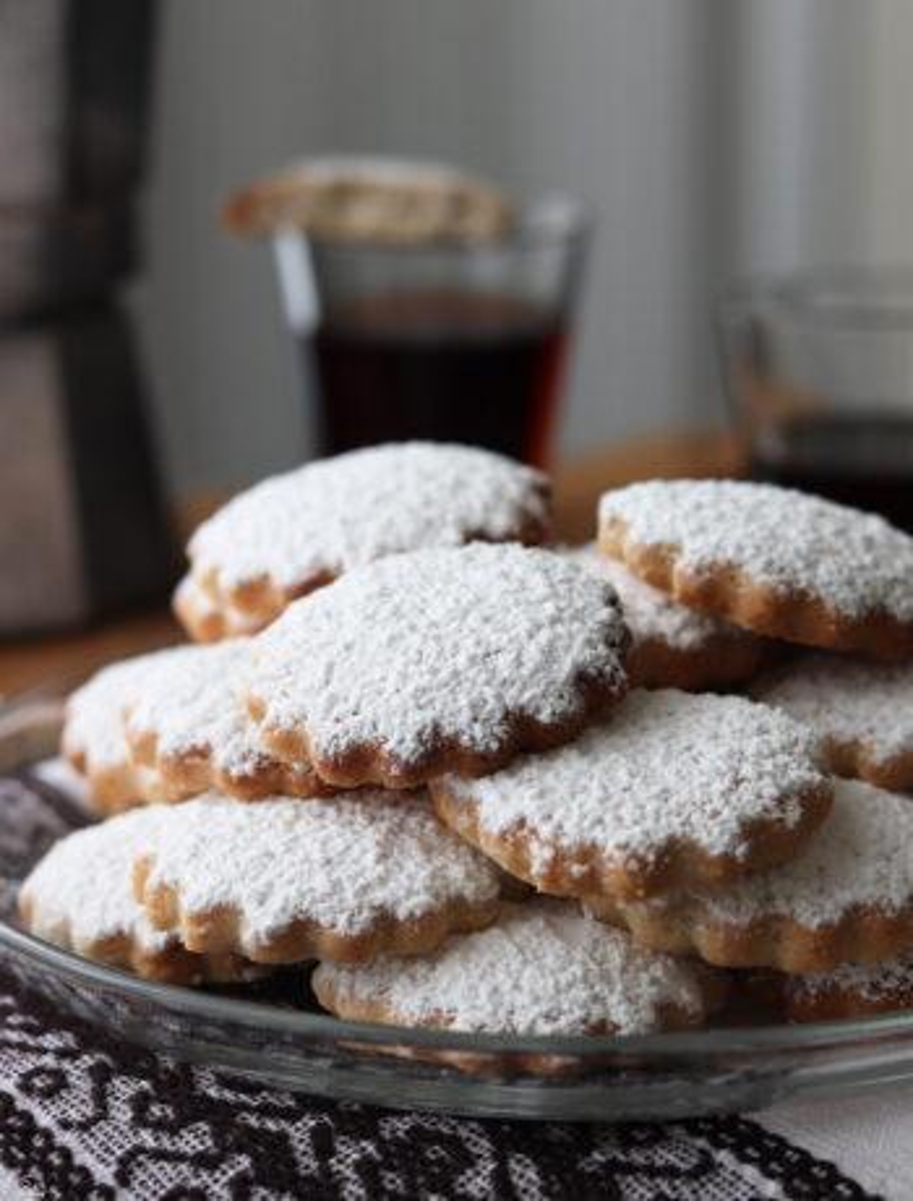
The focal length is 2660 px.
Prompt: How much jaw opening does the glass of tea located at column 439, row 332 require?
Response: Around 61 mm, I'd say.

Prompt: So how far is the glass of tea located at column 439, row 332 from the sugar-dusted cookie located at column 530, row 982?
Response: Somewhere around 243 mm.

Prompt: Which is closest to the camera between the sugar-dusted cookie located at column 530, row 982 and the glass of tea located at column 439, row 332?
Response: The sugar-dusted cookie is closer.

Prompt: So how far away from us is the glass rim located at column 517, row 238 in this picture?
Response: Roughly 606 mm.

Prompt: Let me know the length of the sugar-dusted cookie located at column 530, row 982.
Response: Around 59 mm long.

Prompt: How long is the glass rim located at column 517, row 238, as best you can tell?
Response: 75 mm or so.

